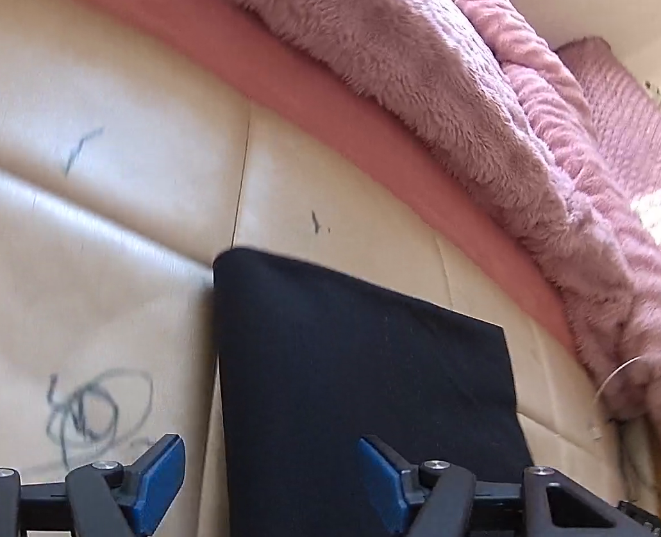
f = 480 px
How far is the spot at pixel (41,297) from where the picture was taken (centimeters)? 15.1 centimeters
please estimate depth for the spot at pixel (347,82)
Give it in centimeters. 39.1 centimeters
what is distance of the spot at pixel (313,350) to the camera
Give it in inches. 8.1 inches
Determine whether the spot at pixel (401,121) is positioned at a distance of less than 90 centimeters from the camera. Yes
